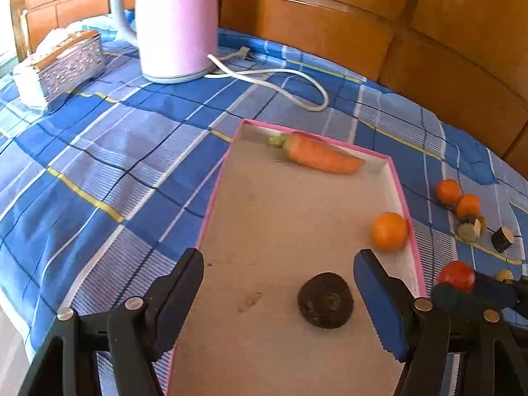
Input: Which side of the photo is the pink kettle not on, left or right? Answer in JSON.
Output: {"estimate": "right"}
Input: In this photo, which edge of the carrot faces toward the pink kettle: right or left? Answer in JSON.
Output: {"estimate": "left"}
